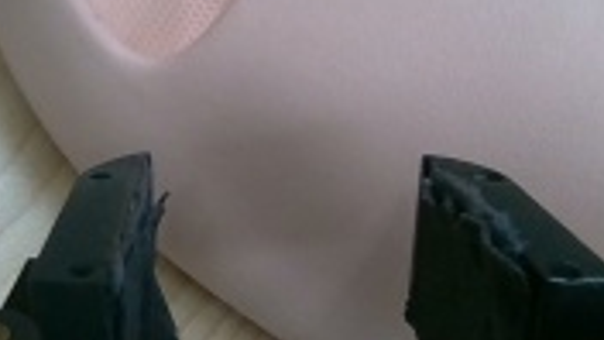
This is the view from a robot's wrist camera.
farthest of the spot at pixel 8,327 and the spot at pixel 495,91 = spot at pixel 495,91
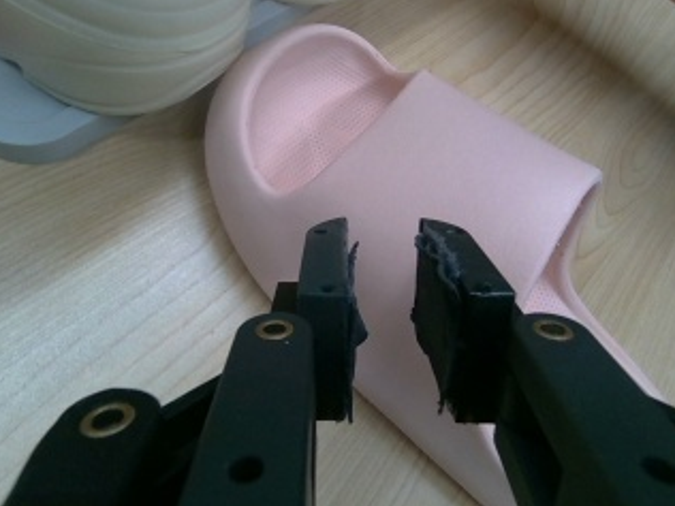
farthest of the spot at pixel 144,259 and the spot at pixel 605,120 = spot at pixel 605,120
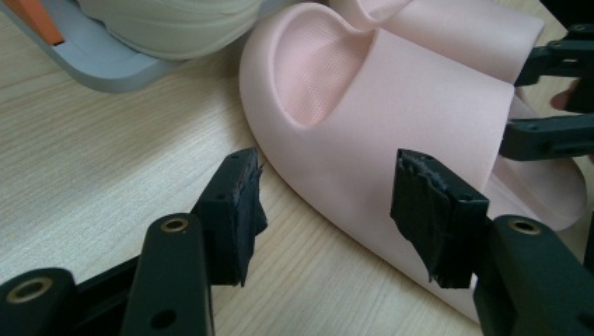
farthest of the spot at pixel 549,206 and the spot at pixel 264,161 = spot at pixel 549,206
